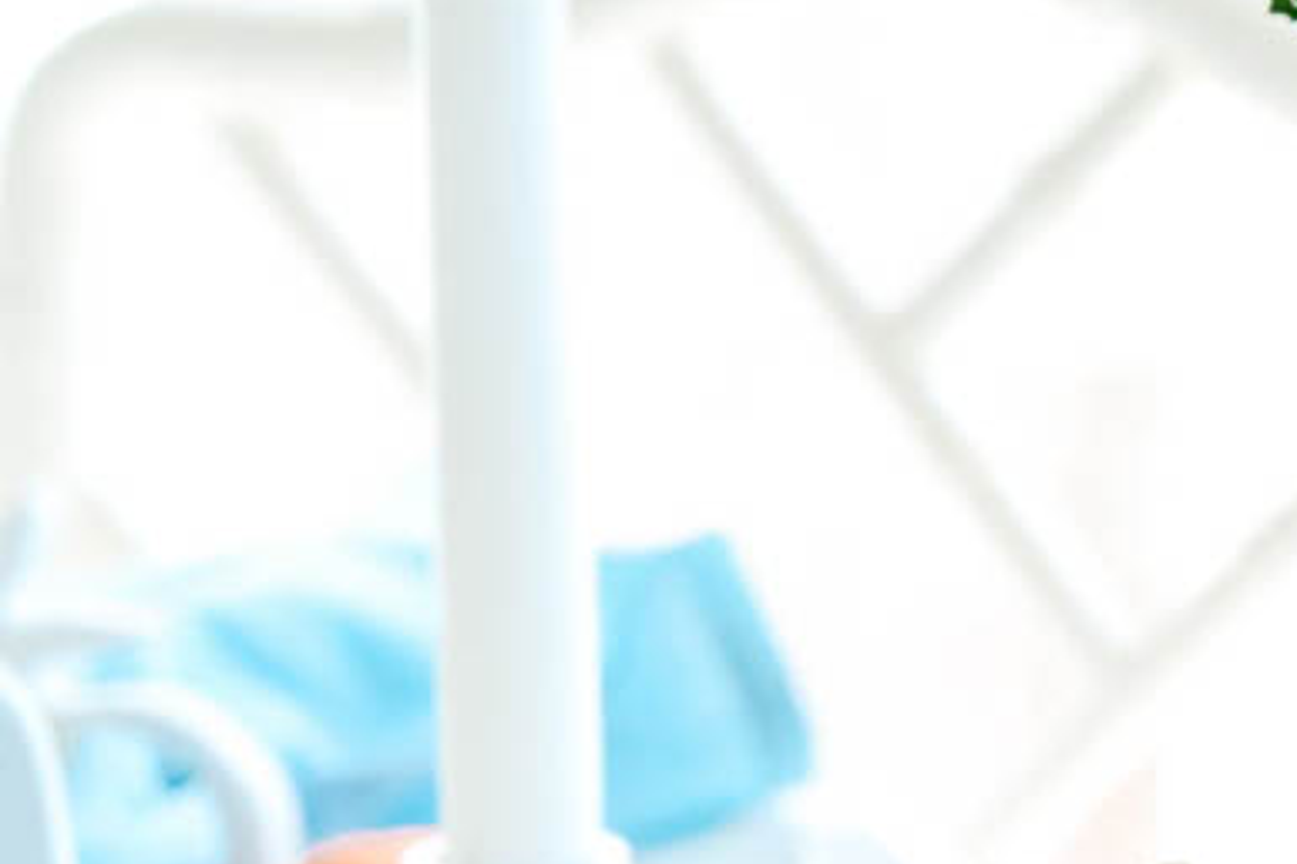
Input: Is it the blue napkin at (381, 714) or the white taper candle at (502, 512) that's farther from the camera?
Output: the blue napkin
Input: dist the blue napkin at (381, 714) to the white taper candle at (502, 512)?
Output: ~314 mm
